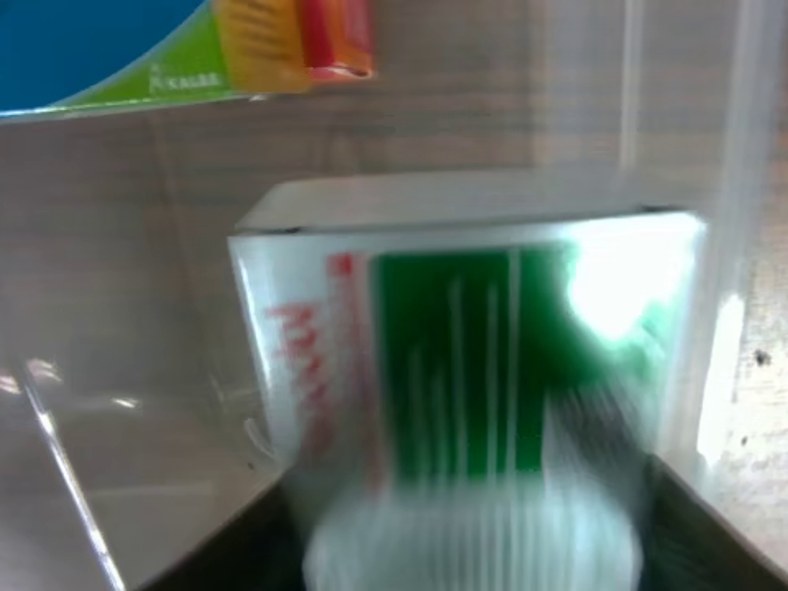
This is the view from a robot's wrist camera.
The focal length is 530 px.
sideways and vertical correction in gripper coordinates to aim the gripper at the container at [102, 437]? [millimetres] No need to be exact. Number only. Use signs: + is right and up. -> (-128, -56)
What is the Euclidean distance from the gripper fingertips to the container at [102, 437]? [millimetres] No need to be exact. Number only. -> 161
